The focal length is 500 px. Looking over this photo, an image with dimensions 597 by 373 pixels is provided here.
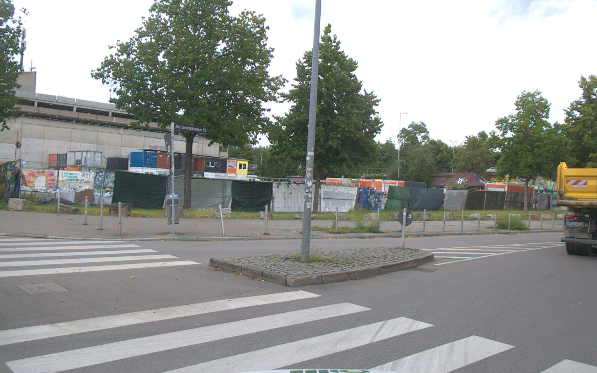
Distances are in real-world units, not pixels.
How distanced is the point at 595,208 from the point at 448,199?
27.7 meters

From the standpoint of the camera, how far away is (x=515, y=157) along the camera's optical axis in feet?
143

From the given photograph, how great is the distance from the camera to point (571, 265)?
12626mm

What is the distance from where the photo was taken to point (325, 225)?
21989 millimetres

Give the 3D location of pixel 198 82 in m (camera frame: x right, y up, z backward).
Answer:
(-4.35, 4.01, -20.86)

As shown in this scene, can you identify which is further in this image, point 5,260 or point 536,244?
point 536,244

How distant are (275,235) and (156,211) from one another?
9038 mm

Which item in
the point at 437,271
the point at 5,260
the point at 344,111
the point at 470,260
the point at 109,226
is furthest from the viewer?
the point at 344,111

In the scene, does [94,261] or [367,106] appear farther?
[367,106]

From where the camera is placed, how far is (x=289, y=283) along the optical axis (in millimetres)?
8171

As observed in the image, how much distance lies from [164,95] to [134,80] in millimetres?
1401

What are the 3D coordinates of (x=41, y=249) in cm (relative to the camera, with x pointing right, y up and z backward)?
(-589, -142, -1130)

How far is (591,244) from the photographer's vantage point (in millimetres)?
15458

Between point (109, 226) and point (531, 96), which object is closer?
point (109, 226)

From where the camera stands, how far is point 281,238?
15.9 m

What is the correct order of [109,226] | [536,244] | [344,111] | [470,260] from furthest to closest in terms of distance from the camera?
[344,111], [536,244], [109,226], [470,260]

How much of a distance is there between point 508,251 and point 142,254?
1076 cm

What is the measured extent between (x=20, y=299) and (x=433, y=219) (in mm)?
27712

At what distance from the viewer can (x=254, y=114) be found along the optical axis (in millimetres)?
25155

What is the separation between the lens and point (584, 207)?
586 inches

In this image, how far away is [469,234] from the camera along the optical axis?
877 inches

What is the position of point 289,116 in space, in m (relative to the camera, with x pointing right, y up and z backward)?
(-0.82, 3.87, -30.36)

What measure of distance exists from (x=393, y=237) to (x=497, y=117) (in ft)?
95.2
